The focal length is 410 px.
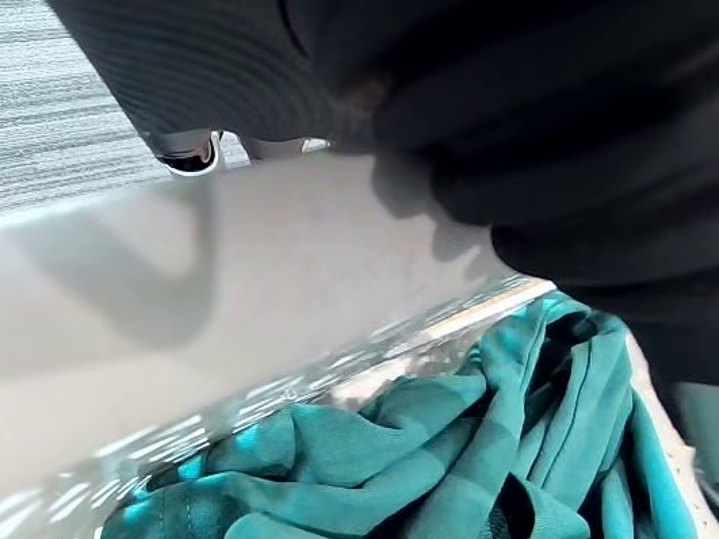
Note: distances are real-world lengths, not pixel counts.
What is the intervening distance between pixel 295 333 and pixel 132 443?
0.111 feet

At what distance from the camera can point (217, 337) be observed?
6.1cm

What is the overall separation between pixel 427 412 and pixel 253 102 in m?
0.123

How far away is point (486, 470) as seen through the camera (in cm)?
13.8

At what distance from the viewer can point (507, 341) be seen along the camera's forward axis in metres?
0.176

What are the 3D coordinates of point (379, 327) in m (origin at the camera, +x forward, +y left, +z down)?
(0.076, -0.004, 0.011)

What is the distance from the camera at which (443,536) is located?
12.6cm

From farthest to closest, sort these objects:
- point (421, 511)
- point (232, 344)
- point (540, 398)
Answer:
point (540, 398) > point (421, 511) > point (232, 344)

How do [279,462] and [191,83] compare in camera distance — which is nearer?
[191,83]

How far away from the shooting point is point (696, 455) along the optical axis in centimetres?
6.3

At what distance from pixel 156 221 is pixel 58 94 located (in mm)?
844

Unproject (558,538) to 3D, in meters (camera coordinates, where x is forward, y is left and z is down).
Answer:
(0.129, -0.067, 0.090)

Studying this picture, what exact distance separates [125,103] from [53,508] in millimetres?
89

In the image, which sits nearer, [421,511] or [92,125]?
[421,511]

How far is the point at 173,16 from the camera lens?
0.061m

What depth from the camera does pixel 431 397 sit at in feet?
0.514

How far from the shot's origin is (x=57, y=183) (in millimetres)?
647

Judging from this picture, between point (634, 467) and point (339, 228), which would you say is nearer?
point (339, 228)

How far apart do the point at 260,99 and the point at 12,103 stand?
2.712 feet

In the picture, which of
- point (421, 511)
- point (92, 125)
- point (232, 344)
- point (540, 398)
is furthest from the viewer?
point (92, 125)

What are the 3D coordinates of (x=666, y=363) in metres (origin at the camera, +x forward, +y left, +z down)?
(0.060, -0.047, 0.014)

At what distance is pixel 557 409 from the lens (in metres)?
0.157
